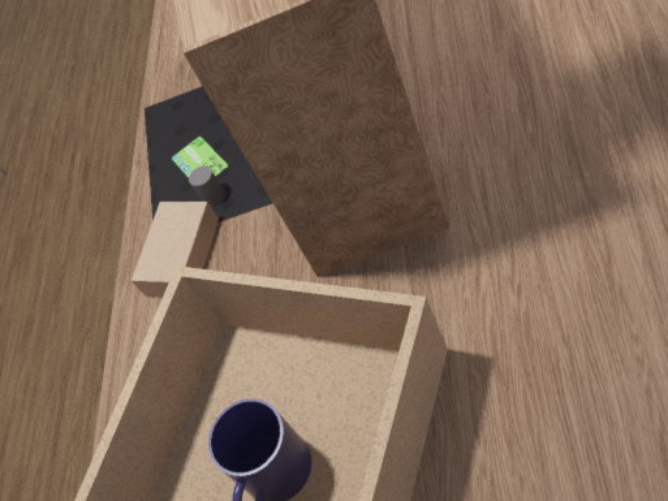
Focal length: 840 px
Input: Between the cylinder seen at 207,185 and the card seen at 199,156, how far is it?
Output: Somewhere around 11.0 centimeters.
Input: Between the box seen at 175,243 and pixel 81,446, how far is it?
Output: Somewhere around 115.1 centimeters.
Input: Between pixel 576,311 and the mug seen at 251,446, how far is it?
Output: Somewhere around 38.7 centimeters.
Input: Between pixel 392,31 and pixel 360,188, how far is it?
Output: Somewhere around 41.0 centimeters.
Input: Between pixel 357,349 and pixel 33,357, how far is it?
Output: Somewhere around 153.0 centimeters.
